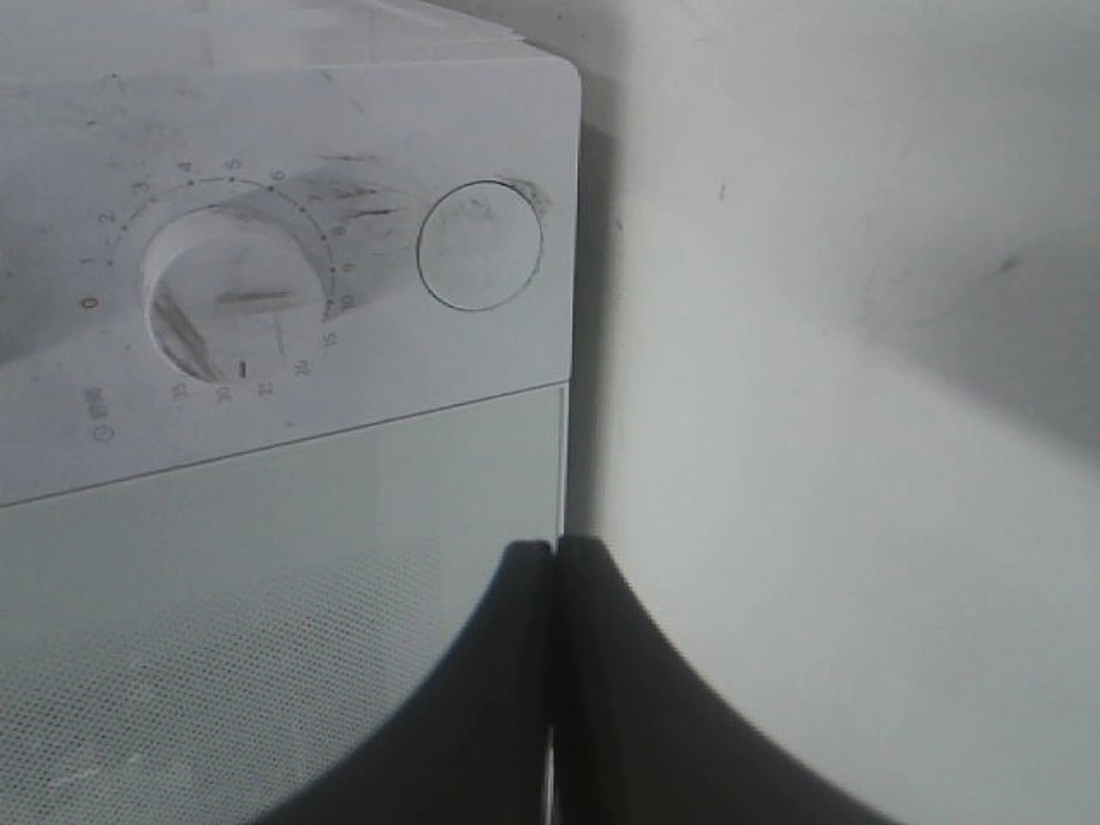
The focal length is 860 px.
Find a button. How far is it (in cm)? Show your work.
Location: (478, 246)
Opposite edges: (480, 181), (480, 310)
Apparent size = 310 - 181 = 129 px
Physical size ≈ 3.4 cm
Depth = focal length * physical size / apparent size = 860 * 3.4 / 129 = 22.7 cm
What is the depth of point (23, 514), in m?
0.20
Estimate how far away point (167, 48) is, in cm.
19.7
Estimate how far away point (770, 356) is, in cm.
20.1
